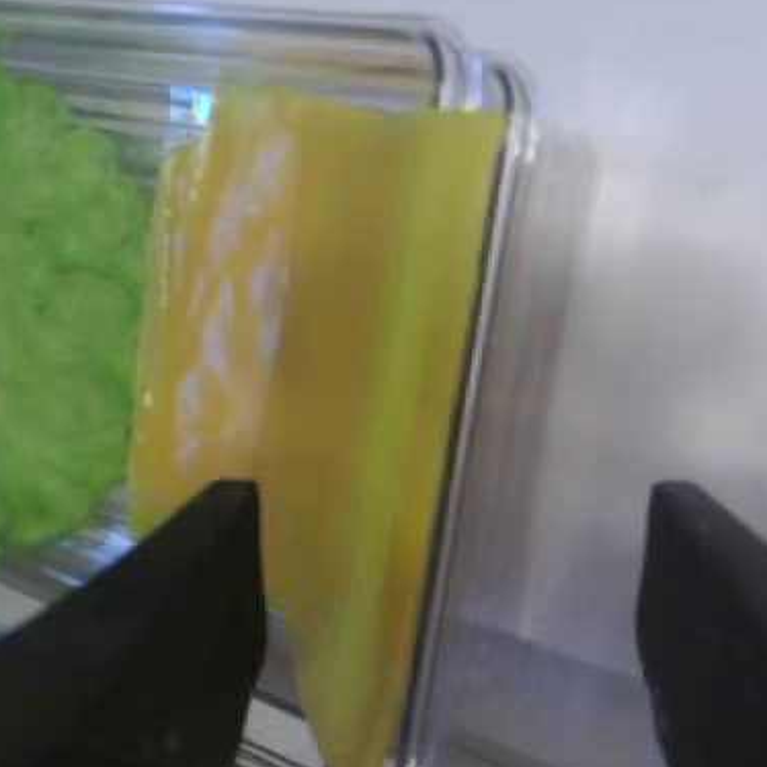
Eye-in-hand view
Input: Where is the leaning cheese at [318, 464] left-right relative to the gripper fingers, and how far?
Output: 2.2 centimetres left
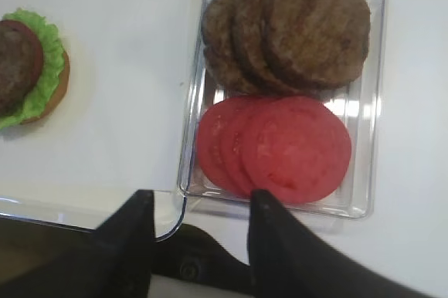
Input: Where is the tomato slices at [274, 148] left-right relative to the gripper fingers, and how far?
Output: 5.4 centimetres right
